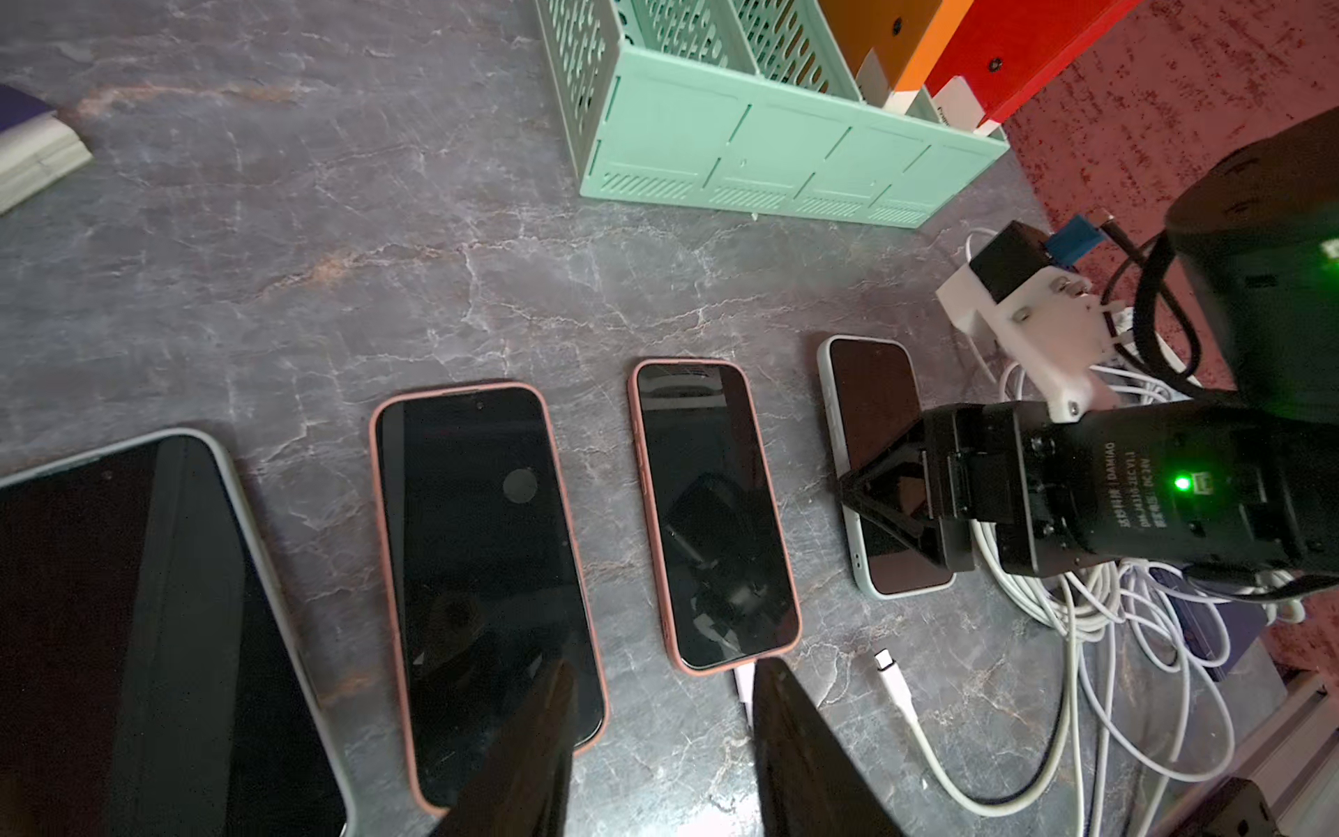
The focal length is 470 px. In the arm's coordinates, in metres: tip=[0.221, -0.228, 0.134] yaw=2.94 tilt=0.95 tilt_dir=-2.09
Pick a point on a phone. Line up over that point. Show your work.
Phone: at (481, 565)
Spot straight below the gripper: (547, 658)
Error right in the image ≈ -0.032 m
Error up in the image ≈ 0.033 m
Image right, in the arm's axes = (cos(yaw), sin(yaw)) = (cos(2.94), sin(2.94)) = (-0.980, 0.200)
Image up, in the arm's axes = (-sin(yaw), cos(yaw)) = (-0.200, -0.980)
Move = error right × image right + error up × image up = -0.032 × (-0.980, 0.200) + 0.033 × (-0.200, -0.980) = (0.025, -0.039) m
New position = tip + move = (0.221, -0.228) + (0.025, -0.039) = (0.246, -0.267) m
Length of the move = √(0.025² + (-0.039)²) = 0.046 m
Already lined up (within 0.02 m)? 0.046 ≥ 0.02, so no
